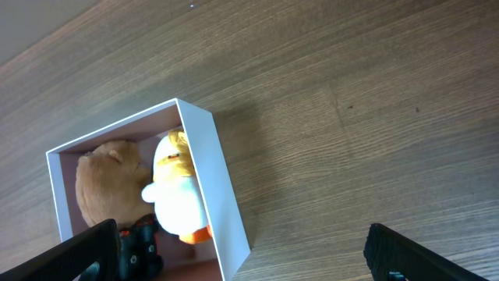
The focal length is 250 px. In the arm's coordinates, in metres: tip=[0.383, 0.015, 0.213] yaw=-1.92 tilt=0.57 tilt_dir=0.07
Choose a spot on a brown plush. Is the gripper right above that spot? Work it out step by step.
Brown plush: at (113, 178)
Spot straight below the gripper: (293, 183)
Error right in the image ≈ -0.199 m
Error up in the image ≈ 0.005 m
Image right, in the arm's axes = (cos(yaw), sin(yaw)) = (cos(-1.92), sin(-1.92)) = (-0.342, -0.940)
Image up, in the arm's axes = (-sin(yaw), cos(yaw)) = (0.940, -0.342)
Move = error right × image right + error up × image up = -0.199 × (-0.342, -0.940) + 0.005 × (0.940, -0.342) = (0.073, 0.185) m
Goal = tip + move = (0.383, 0.015) + (0.073, 0.185) = (0.456, 0.200) m
Distance to move = √(0.073² + 0.185²) = 0.199 m
Lined up (within 0.02 m)? 0.199 ≥ 0.02, so no
